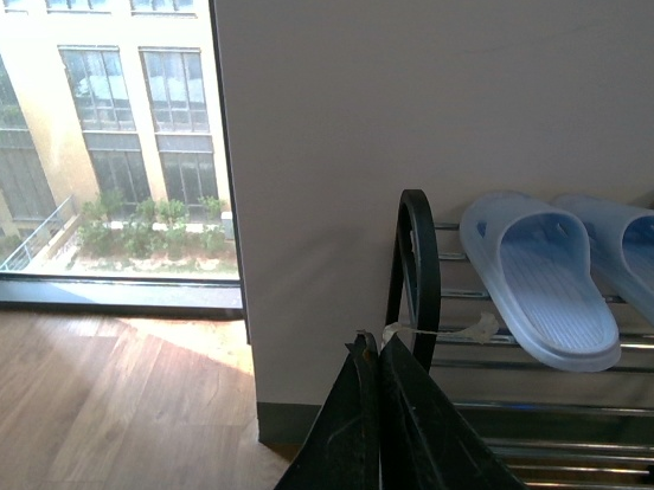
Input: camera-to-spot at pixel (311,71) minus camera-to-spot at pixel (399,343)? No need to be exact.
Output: The spot at pixel (311,71) sits 37 centimeters further back.
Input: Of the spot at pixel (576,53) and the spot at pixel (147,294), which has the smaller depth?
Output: The closer one is the spot at pixel (576,53).
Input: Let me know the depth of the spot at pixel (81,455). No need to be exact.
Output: Somewhere near 83 centimeters.
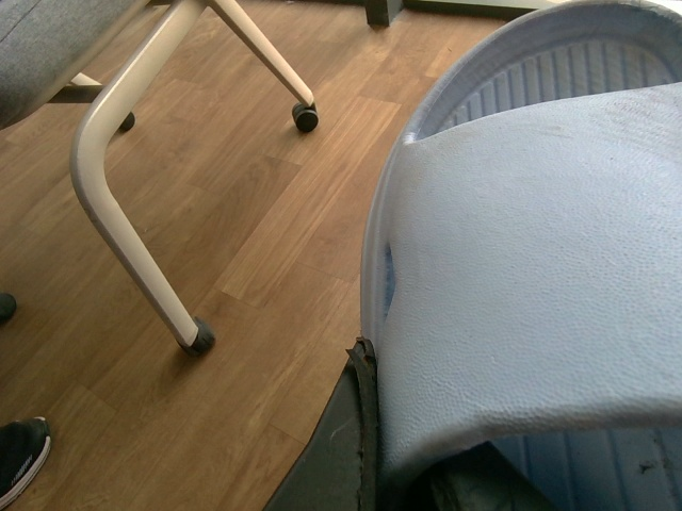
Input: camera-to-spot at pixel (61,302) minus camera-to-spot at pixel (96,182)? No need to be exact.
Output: The spot at pixel (61,302) sits 33 centimeters further back.
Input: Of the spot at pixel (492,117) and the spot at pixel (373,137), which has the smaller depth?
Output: The closer one is the spot at pixel (492,117).
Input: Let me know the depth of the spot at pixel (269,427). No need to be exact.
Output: Somewhere near 56 centimeters.
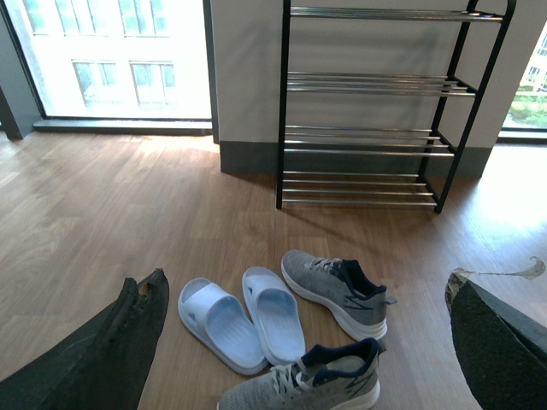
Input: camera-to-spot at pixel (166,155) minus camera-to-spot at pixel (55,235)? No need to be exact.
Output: The spot at pixel (166,155) sits 45 centimeters further back.
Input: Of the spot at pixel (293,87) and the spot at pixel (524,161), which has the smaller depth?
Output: The closer one is the spot at pixel (293,87).
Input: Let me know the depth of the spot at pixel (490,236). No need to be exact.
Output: Somewhere near 91 centimeters.
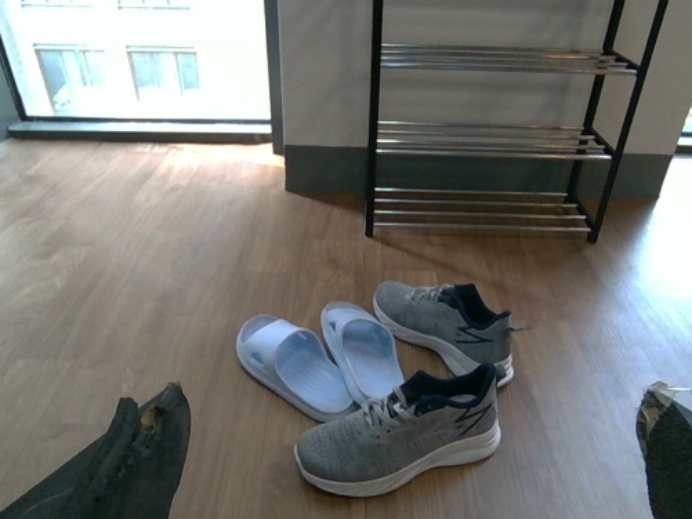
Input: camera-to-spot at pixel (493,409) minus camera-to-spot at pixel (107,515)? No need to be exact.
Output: The spot at pixel (493,409) sits 59 centimeters further back.
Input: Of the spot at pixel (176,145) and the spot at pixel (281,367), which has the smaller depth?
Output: The closer one is the spot at pixel (281,367).
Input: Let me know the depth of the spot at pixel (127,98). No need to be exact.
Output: Somewhere near 191 centimeters.
